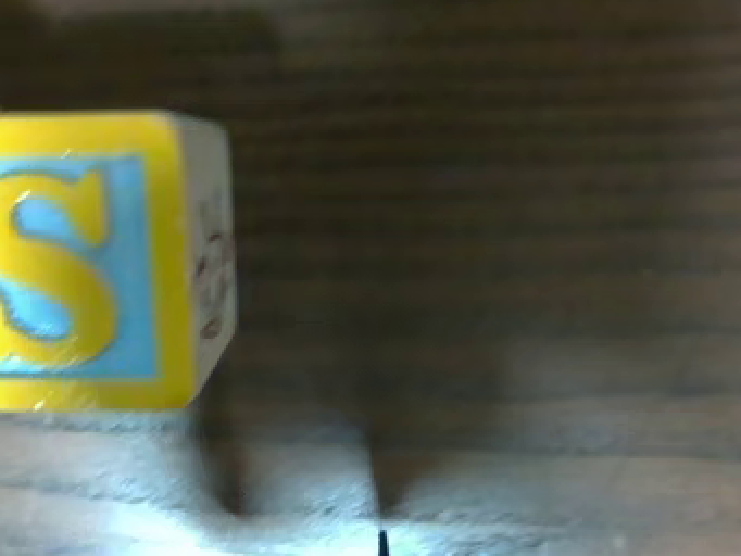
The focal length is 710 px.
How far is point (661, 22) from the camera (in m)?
0.088
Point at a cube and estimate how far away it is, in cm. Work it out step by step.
Location: (66, 207)
Endpoints: (55, 113), (66, 408)
Size in pixels = √((66 − 55)² + (408 − 113)²) = 295 px
Actual size ≈ 3.0 cm
Distance = focal length × actual size / size in pixels = 710 × 3.0 / 295 = 7.2 cm
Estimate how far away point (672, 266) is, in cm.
9.6
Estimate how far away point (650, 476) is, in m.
0.106
